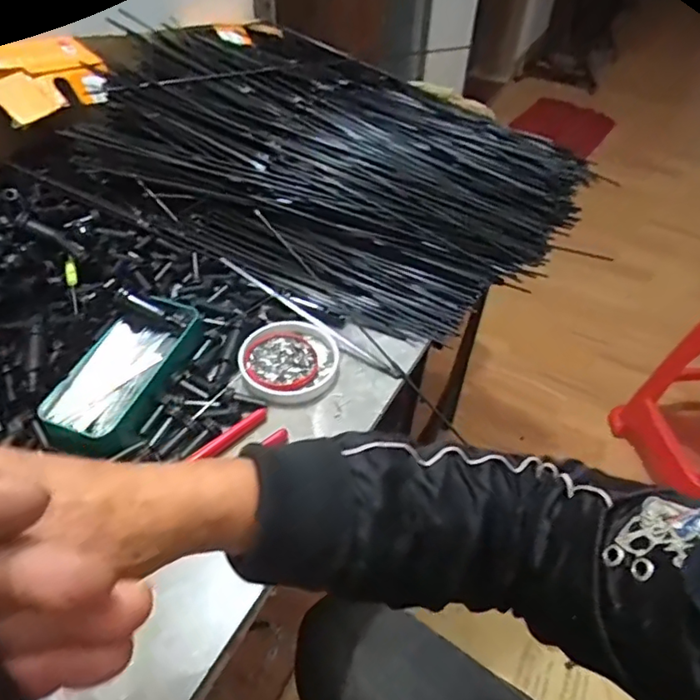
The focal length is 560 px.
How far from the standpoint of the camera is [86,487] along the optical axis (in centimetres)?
20.7

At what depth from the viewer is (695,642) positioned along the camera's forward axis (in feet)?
0.660

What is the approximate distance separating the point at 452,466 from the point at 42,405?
334mm

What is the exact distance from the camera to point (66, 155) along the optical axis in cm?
69.8

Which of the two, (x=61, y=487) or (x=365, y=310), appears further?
(x=365, y=310)

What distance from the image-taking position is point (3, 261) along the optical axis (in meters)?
0.503

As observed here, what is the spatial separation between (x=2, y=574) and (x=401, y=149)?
24.83 inches

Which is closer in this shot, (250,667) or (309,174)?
(309,174)

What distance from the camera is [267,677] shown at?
3.352 feet

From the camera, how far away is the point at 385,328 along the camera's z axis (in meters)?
0.565

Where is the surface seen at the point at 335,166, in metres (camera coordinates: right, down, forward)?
(-0.017, -0.211, 0.641)

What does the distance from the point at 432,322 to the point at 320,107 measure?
0.336 meters

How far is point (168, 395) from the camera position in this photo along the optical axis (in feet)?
1.562

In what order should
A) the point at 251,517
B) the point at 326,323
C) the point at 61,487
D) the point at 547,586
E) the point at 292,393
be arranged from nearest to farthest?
the point at 61,487 → the point at 251,517 → the point at 547,586 → the point at 292,393 → the point at 326,323

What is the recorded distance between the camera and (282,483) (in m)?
0.249

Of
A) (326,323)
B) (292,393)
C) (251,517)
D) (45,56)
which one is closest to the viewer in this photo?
(251,517)

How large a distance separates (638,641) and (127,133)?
2.246ft

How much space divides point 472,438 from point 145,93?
1.304 meters

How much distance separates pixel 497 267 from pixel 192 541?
0.466 metres

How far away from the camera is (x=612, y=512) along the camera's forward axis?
26.1 cm

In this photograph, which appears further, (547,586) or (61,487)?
(547,586)

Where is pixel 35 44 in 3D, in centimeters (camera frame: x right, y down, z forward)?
(-41.1, -39.9, 72.9)

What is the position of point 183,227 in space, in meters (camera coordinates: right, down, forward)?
(-0.191, -0.141, 0.640)
